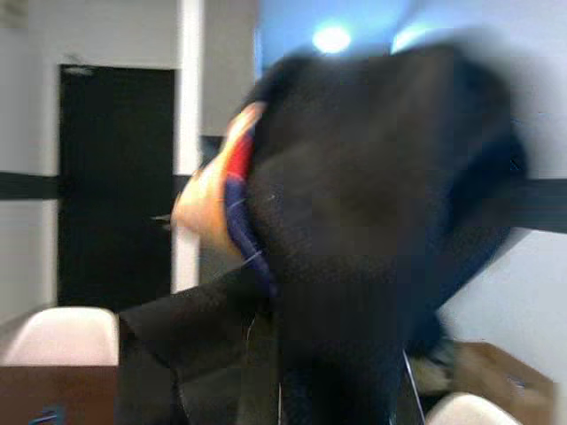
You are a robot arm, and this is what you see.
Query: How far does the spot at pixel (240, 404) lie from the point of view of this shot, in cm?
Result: About 6.2 centimetres.
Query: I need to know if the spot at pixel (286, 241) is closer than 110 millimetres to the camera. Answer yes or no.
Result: Yes.
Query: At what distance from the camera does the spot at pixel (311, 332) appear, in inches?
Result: About 2.4 inches.
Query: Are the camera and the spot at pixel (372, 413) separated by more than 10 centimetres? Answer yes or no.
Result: No.
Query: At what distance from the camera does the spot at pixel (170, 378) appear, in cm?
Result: About 9.2 centimetres.
